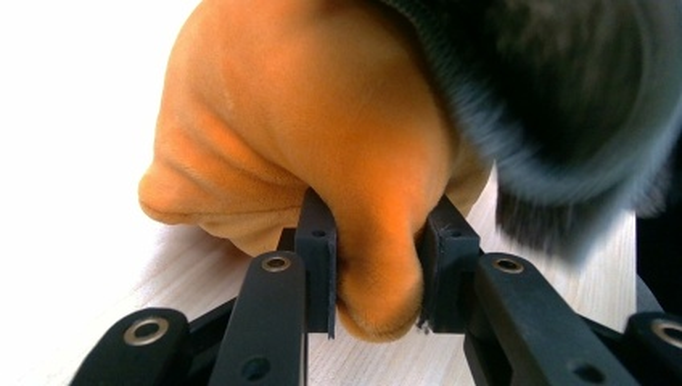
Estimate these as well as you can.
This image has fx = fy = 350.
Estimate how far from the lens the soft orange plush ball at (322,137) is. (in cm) roughly 7.5 centimetres
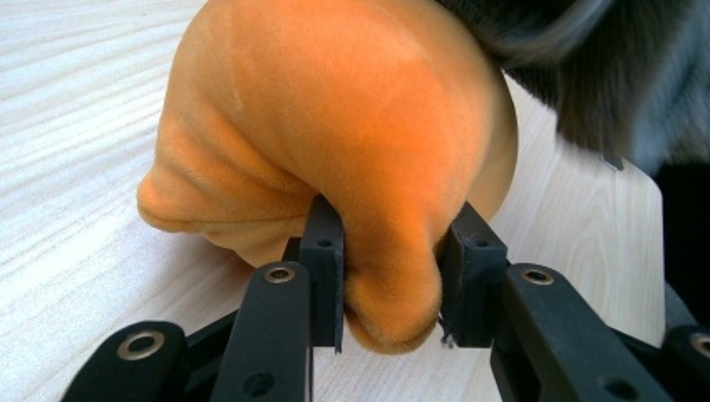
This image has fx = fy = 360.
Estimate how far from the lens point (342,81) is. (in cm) roughly 7.1 centimetres
